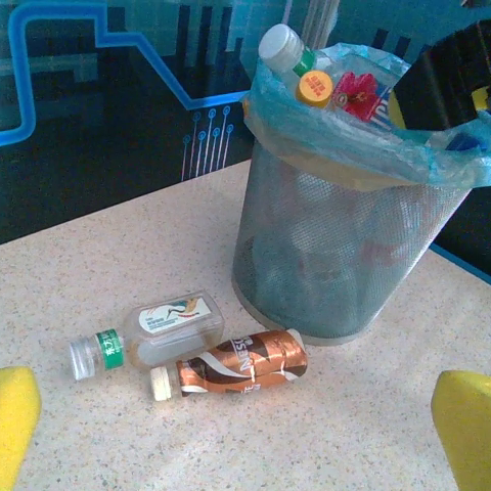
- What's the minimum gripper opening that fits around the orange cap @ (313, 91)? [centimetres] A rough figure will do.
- 3 centimetres
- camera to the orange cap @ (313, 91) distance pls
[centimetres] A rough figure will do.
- 33 centimetres
